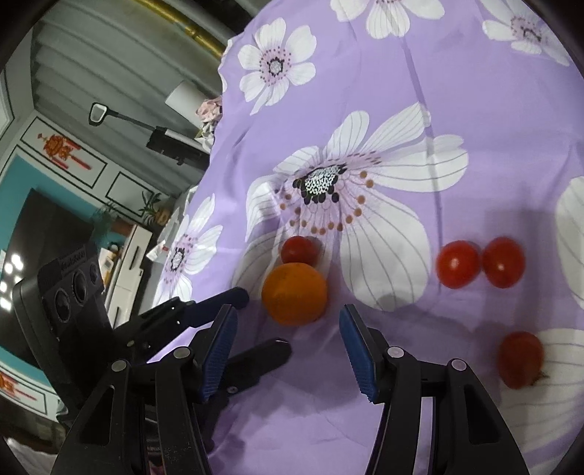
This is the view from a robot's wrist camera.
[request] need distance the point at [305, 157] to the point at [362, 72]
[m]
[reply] Looks like 0.195 m.
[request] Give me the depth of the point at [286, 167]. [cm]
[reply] Roughly 27.4 cm from the viewpoint.
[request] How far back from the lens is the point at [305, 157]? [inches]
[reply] The camera is 10.5 in from the point at [305, 157].
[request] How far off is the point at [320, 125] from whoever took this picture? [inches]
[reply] About 11.2 in from the camera.
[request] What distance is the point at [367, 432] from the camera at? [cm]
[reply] It's about 9.4 cm away.
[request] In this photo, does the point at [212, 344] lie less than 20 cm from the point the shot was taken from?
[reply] yep
